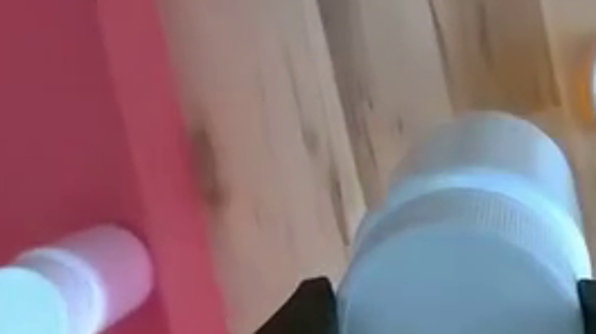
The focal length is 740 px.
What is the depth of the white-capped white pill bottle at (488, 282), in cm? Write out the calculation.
Actual size: about 3.1 cm
Edges: (342, 282), (576, 282)
Apparent size = 576 - 342 = 234 px
Depth = focal length * actual size / apparent size = 740 * 3.1 / 234 = 9.8 cm
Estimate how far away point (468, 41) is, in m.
0.297
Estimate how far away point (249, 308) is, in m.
0.318
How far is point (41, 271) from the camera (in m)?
0.247
